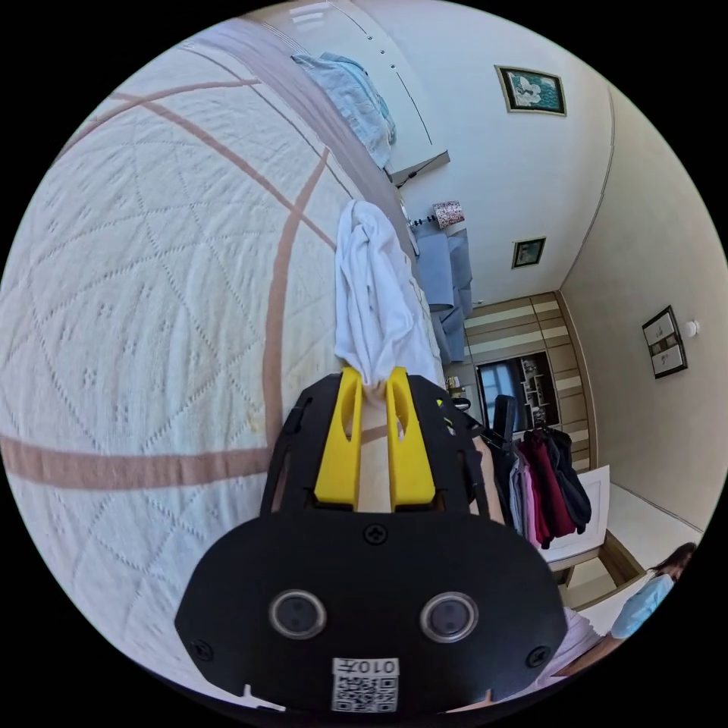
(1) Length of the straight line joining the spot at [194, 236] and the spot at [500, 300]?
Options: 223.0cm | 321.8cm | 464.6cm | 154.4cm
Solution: 464.6cm
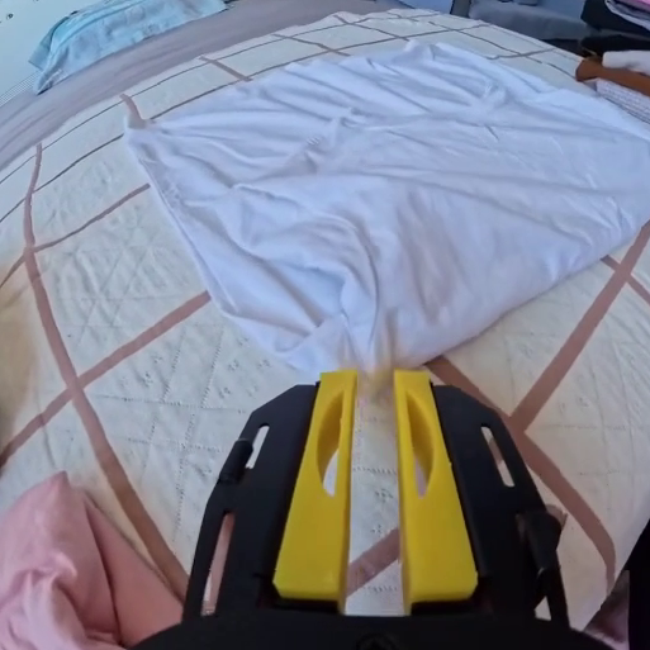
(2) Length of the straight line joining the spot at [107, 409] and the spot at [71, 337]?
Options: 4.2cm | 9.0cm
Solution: 9.0cm
